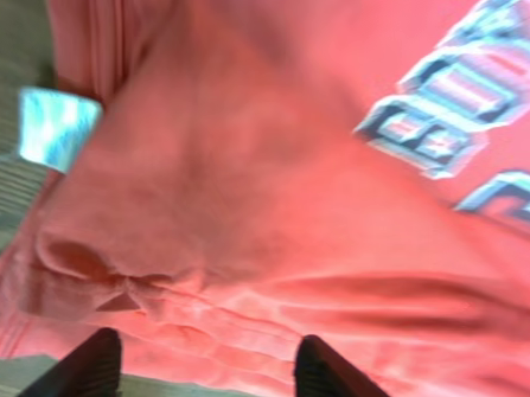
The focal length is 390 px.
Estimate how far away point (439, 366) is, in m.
0.20
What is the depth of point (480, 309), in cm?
18.7
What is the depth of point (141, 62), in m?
0.14
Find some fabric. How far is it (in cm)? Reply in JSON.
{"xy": [248, 225], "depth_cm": 16.5}
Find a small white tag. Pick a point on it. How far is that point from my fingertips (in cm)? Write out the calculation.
Where the fingertips would meet: at (207, 349), depth: about 9.5 cm
Small white tag: at (61, 115), depth: about 14.1 cm
Ahead = object depth - fingertip depth = 14.1 - 9.5 = 4.6 cm
Right of the fingertips: about -5.4 cm
Down from the fingertips: about -7.0 cm
Straight-line distance = sqrt(ahead^2 + right^2 + down^2) = sqrt(4.6^2 + (-5.4)^2 + (-7.0)^2) = 10.0 cm
